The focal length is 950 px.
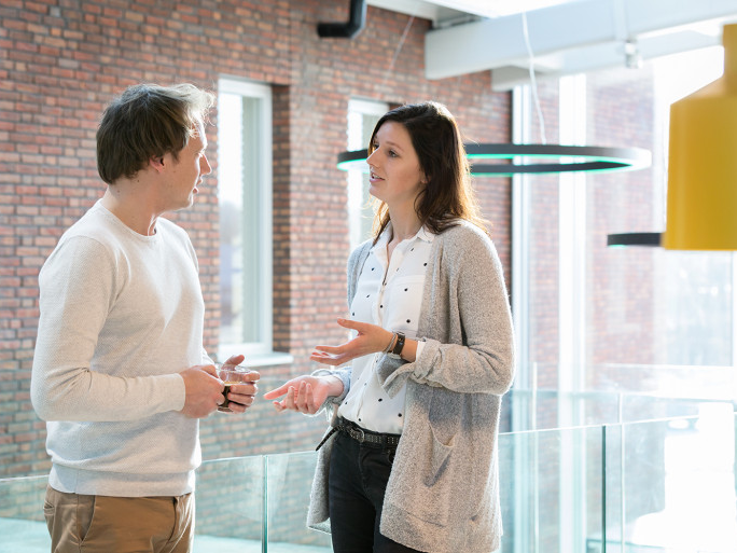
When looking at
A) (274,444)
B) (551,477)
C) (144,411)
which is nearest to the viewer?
(144,411)

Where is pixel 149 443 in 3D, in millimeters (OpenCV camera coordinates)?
(-416, 317, 1804)

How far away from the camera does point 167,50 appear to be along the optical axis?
7.90 meters

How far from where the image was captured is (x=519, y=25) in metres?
9.01

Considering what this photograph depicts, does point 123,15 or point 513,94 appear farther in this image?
point 513,94

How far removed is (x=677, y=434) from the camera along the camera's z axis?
12.4 feet

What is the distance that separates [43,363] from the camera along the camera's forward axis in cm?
167

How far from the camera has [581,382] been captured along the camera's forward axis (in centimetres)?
677

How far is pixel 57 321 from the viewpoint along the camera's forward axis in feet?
5.44

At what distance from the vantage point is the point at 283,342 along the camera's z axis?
8.86 m

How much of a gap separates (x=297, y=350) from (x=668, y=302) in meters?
4.06

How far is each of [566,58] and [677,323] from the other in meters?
3.05

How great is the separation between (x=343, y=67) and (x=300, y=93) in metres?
0.66

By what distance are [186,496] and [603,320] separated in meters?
9.16

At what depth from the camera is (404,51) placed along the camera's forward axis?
994 cm

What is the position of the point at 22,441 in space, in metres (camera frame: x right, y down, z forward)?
(-1.96, 0.93, 5.37)

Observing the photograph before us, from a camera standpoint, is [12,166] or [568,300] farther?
[568,300]

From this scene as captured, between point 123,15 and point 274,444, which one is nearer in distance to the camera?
point 274,444

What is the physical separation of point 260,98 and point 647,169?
421 centimetres

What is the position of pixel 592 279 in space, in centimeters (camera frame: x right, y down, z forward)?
(251, 4, 1067)

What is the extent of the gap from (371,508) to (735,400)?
400cm

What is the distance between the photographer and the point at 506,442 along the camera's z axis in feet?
10.9

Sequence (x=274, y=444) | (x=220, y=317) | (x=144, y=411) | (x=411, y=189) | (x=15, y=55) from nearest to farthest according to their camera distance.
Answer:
(x=144, y=411)
(x=411, y=189)
(x=274, y=444)
(x=15, y=55)
(x=220, y=317)
